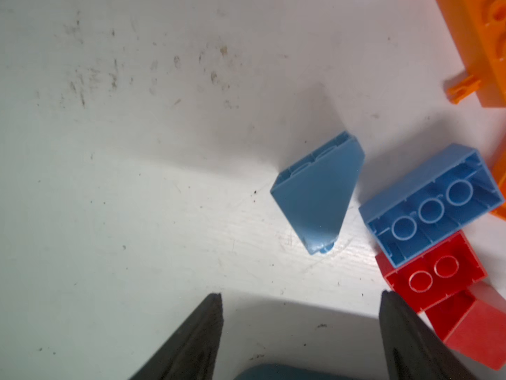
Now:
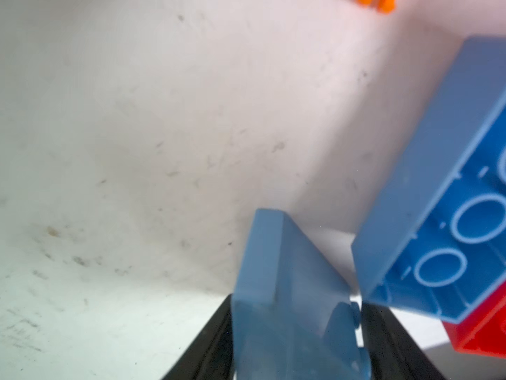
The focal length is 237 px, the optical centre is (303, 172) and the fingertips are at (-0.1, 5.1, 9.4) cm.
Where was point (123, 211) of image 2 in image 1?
[275, 77]
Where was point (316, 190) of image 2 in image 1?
[382, 155]
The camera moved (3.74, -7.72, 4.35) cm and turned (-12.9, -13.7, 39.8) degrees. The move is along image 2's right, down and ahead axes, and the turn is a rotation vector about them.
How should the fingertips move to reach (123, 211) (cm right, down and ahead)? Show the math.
In image 1: (275, 77)
Lens distortion: small
Without the rotation = (275, 77) rotated by (12.9, 13.7, -39.8) degrees = (250, 42)
Parallax in y = 42 - 211 = -169 px
Pixels from centre = 42 - 172 = -130 px
Depth = (focal length × move down - pixels from centre × move ahead) / parallax = (237 × (-7.72) - (-130) × 4.35) / (-169) = (-1829.64 - (-565.5)) / (-169) = -1264.14 / (-169) = 7.5 cm
Right of the camera = (x - centre x) × depth / focal length = (123 - 303) × 7.5 / 237 = -5.7 cm
Down from the camera = (y - centre y) × depth / focal length = (211 - 172) × 7.5 / 237 = 1.2 cm
Offset = (right, down, depth) - fingertips = (-5.7, 1.2, 7.5) - (-0.1, 5.1, 9.4) = (-5.6, -3.9, -1.9) cm
If I closed now, would that point be between the fingertips? no
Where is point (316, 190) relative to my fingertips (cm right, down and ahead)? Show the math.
In image 1: (382, 155)
Lens distortion: small
Without the rotation = (382, 155) rotated by (12.9, 13.7, -39.8) degrees = (399, 21)
Parallax in y = 21 - 190 = -169 px
Pixels from centre = 21 - 172 = -151 px
Depth = (focal length × move down - pixels from centre × move ahead) / parallax = (237 × (-7.72) - (-151) × 4.35) / (-169) = (-1829.64 - (-656.85)) / (-169) = -1172.79 / (-169) = 6.9 cm
Right of the camera = (x - centre x) × depth / focal length = (316 - 303) × 6.9 / 237 = 0.4 cm
Down from the camera = (y - centre y) × depth / focal length = (190 - 172) × 6.9 / 237 = 0.5 cm
Offset = (right, down, depth) - fingertips = (0.4, 0.5, 6.9) - (-0.1, 5.1, 9.4) = (0.5, -4.6, -2.5) cm
If I closed now, would that point be between the fingertips? no
